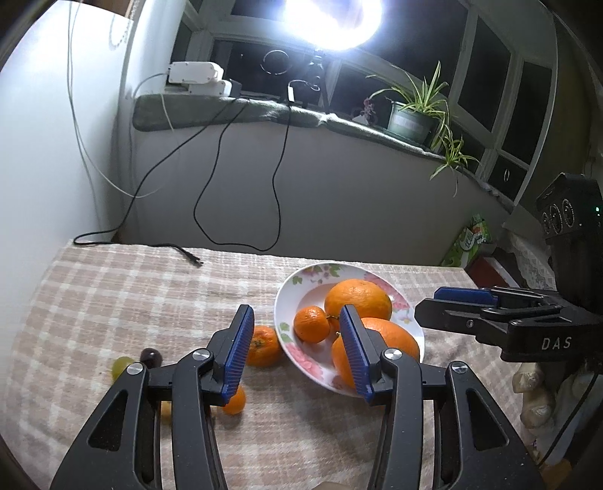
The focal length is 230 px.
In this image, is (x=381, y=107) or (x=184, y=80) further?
(x=381, y=107)

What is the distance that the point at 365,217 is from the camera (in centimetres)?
66.5

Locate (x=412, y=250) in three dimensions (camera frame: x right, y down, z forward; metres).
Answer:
(0.441, 0.001, 0.813)

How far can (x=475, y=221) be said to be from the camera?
748 millimetres

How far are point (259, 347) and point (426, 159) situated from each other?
665 millimetres

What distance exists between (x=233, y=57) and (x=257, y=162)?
1.149 meters

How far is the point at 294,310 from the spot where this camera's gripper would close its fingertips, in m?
0.118

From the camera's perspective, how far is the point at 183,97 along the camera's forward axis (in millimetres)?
369

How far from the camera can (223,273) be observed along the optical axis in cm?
28.8

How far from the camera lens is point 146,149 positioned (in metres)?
0.410

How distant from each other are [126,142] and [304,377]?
57.4 centimetres

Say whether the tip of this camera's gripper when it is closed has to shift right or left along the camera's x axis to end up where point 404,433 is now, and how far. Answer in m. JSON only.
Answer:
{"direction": "right", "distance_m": 0.028}

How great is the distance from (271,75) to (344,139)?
1125 millimetres

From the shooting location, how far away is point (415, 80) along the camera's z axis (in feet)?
3.340

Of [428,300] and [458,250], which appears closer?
[428,300]

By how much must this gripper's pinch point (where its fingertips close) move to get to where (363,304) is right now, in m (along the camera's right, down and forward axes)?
(0.063, 0.016, 0.079)

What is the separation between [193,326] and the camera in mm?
216

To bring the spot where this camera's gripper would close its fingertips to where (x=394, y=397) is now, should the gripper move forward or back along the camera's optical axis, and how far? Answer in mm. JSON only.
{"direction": "back", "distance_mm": 74}

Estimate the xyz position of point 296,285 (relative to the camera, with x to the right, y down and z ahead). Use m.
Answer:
(-0.001, 0.040, 0.264)

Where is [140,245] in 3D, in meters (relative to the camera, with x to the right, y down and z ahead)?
(-0.225, -0.007, 0.279)

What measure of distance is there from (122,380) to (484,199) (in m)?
1.101

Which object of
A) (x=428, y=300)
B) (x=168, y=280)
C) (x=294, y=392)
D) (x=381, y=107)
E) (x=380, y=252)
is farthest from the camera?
(x=381, y=107)

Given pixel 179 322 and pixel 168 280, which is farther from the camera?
pixel 168 280

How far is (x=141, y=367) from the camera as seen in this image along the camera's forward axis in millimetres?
63

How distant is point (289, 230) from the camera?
639 millimetres

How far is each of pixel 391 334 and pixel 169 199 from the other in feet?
1.789

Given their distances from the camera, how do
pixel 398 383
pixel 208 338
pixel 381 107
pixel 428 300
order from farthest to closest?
1. pixel 381 107
2. pixel 208 338
3. pixel 428 300
4. pixel 398 383
